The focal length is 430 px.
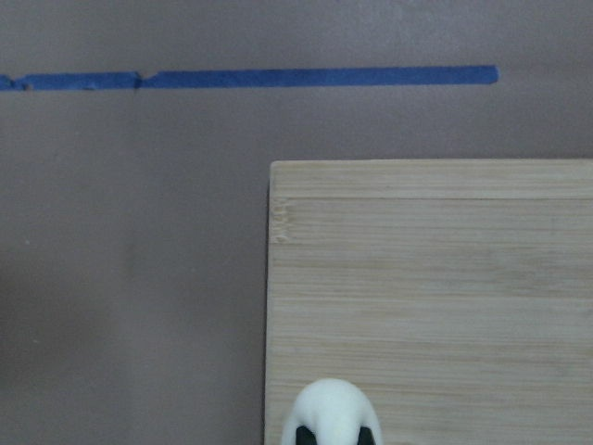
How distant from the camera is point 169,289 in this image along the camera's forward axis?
234 millimetres

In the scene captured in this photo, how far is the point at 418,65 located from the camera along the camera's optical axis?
23.4cm

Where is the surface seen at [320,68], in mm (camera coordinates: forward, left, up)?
(238, -12, 85)

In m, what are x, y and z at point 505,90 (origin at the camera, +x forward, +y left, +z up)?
(0.229, -0.111, 0.070)

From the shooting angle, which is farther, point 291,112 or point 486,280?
point 291,112

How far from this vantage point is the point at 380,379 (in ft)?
0.669

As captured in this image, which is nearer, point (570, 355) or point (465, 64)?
point (570, 355)

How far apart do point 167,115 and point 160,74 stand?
2.4cm

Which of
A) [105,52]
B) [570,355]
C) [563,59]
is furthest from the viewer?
[105,52]

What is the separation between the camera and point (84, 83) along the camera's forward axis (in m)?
0.247

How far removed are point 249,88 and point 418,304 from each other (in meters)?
0.146

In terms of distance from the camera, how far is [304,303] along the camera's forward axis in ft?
0.688

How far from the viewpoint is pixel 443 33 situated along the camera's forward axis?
234 millimetres

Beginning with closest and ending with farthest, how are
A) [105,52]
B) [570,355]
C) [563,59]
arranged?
[570,355]
[563,59]
[105,52]

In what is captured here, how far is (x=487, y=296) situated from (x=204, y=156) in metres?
0.163

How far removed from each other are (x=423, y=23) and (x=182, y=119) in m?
0.144

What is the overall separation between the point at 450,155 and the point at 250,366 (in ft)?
0.506

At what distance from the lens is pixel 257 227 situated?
0.763 ft

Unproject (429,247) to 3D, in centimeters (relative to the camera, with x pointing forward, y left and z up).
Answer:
(20.8, -6.4, -1.3)

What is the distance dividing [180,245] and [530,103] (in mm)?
203

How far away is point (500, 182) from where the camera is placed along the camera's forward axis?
209mm

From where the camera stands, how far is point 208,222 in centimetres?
23.5

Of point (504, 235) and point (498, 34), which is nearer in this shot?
point (504, 235)
